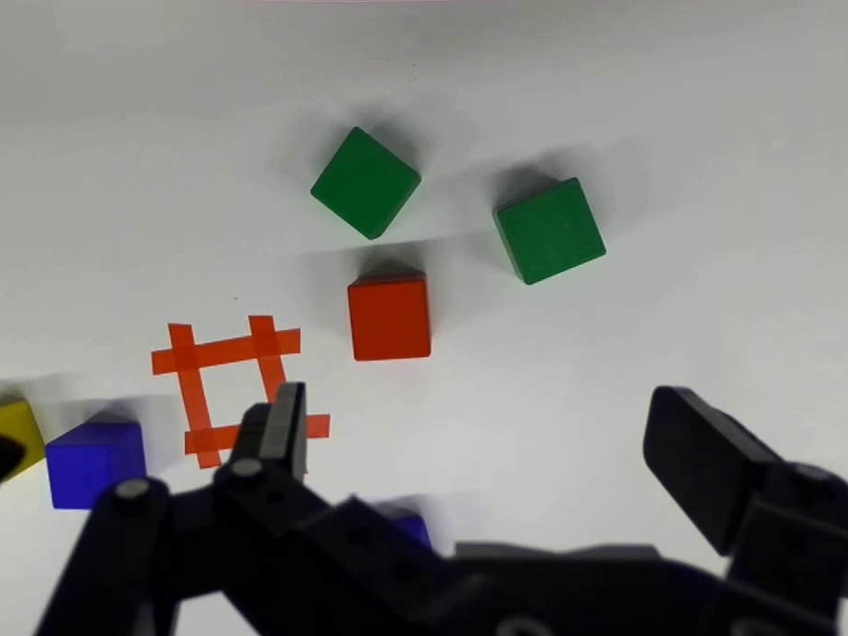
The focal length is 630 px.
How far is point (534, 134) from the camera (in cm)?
40.9
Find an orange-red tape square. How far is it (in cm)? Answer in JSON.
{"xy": [223, 352], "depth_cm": 47.0}
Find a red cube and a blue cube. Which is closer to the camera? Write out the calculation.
Red cube: at (391, 318), depth ≈ 39.4 cm
Blue cube: at (95, 465), depth ≈ 44.7 cm
Depths: 39.4 < 44.7
Closer to the camera: red cube
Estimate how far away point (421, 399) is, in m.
0.453
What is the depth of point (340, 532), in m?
0.090
